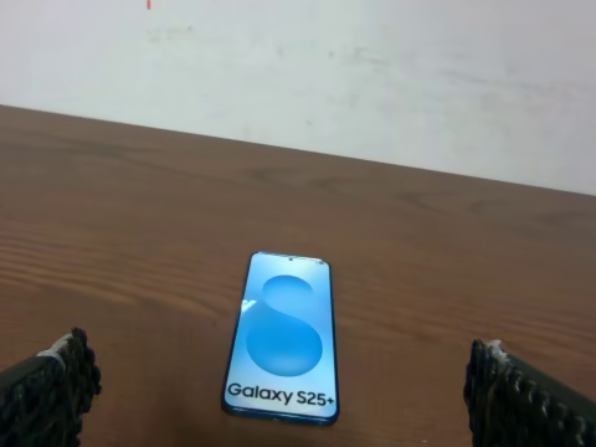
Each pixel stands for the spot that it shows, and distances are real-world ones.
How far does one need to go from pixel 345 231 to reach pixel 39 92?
0.49 metres

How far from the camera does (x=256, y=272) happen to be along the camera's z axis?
1.149 feet

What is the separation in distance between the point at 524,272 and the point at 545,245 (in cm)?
8.4

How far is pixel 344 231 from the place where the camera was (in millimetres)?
442

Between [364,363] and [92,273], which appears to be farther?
[92,273]

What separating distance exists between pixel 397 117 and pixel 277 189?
0.22 meters

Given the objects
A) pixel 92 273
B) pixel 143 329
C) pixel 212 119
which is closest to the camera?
pixel 143 329

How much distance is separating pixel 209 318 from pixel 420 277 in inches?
8.13

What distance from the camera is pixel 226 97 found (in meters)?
0.57

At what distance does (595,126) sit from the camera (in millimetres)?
590

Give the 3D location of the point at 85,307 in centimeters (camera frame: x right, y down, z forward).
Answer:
(-16.1, 6.3, 29.7)

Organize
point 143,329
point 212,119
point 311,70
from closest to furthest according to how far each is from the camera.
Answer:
point 143,329 → point 311,70 → point 212,119

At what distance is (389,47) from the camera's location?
0.53 m

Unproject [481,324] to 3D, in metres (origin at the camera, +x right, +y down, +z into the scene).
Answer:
(0.158, 0.088, 0.353)

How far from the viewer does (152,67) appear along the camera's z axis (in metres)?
0.55

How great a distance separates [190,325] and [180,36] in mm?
400

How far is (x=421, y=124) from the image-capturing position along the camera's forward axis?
0.59 m

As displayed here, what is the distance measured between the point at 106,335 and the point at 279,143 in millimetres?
395

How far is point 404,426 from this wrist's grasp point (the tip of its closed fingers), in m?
0.21

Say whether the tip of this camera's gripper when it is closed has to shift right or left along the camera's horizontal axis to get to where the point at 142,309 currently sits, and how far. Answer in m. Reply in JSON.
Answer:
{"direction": "left", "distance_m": 0.116}

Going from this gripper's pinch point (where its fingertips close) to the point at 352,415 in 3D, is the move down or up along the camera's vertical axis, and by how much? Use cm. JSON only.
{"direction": "down", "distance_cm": 9.1}

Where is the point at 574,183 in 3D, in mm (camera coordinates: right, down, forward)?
(430, -63, 640)

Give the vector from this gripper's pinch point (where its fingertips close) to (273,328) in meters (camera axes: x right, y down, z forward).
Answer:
(-0.014, 0.044, 0.206)

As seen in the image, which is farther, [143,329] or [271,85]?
[271,85]

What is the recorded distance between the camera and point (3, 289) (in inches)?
11.70

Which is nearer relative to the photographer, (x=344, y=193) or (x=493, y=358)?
(x=493, y=358)

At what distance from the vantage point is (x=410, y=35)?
1.715ft
